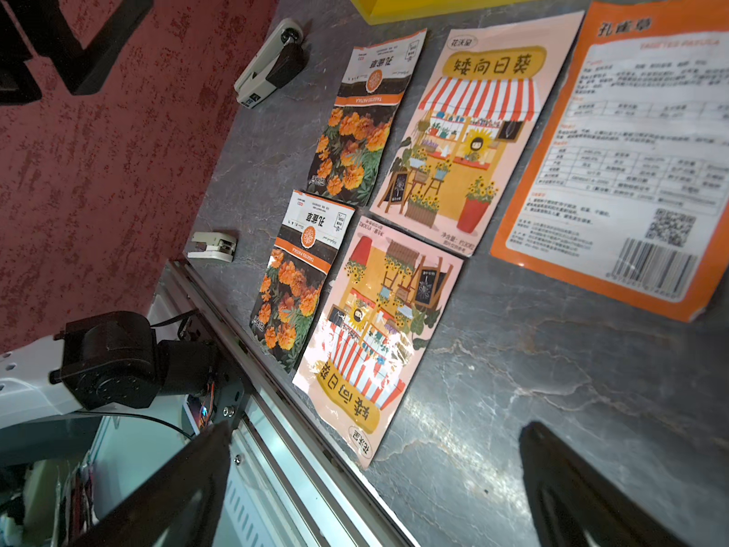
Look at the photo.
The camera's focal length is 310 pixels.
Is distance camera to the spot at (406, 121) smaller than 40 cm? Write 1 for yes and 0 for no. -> 1
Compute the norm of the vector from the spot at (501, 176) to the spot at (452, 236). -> Looks like 5 cm.
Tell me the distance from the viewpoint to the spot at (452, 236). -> Depth: 24 cm.
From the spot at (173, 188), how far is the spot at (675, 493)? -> Approximately 74 cm.
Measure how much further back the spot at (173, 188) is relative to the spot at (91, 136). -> Close to 10 cm.
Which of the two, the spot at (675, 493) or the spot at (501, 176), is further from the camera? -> The spot at (501, 176) is further.
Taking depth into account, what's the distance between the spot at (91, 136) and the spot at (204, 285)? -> Around 29 cm, point to point.
